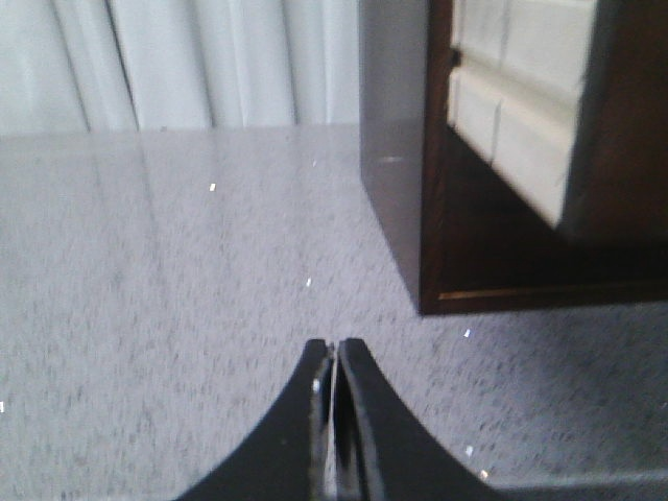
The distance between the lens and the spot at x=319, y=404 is 9 cm.
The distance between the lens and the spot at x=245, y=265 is 36 cm.
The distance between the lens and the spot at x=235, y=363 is 26 cm.
